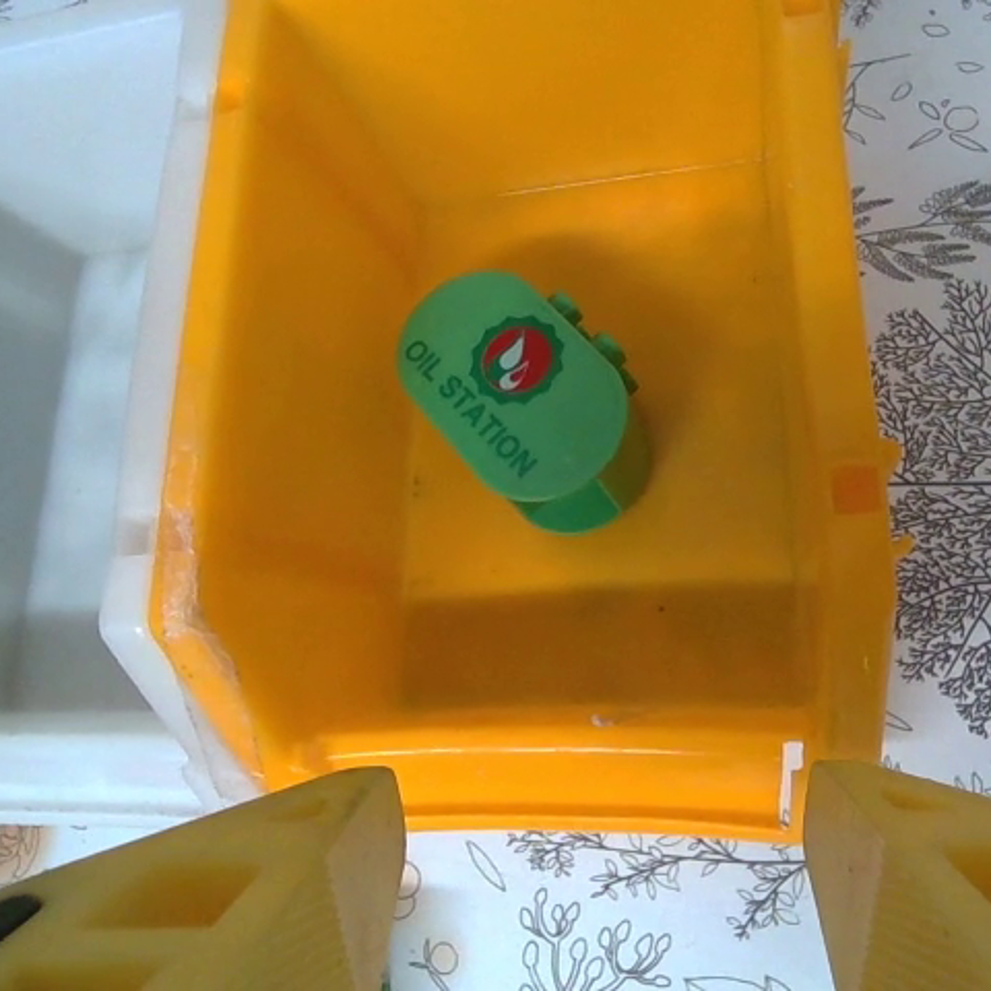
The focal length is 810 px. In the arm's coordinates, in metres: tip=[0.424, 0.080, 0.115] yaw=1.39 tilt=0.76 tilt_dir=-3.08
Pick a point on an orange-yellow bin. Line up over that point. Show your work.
Orange-yellow bin: at (217, 413)
Where the gripper would land: (672, 777)
Offset right in the image ≈ -0.076 m
Offset up in the image ≈ 0.065 m
Image right, in the arm's axes = (cos(yaw), sin(yaw)) = (cos(1.39), sin(1.39)) = (0.180, 0.984)
Image up, in the arm's axes = (-sin(yaw), cos(yaw)) = (-0.984, 0.180)
Move = offset right * image right + offset up * image up = -0.076 * (0.180, 0.984) + 0.065 * (-0.984, 0.180) = (-0.078, -0.063) m
New position = tip + move = (0.424, 0.080) + (-0.078, -0.063) = (0.346, 0.017) m
Distance to move = sqrt((-0.078)^2 + (-0.063)^2) = 0.100 m
Lined up before moving (within 0.02 m)? 0.100 >= 0.02, so no
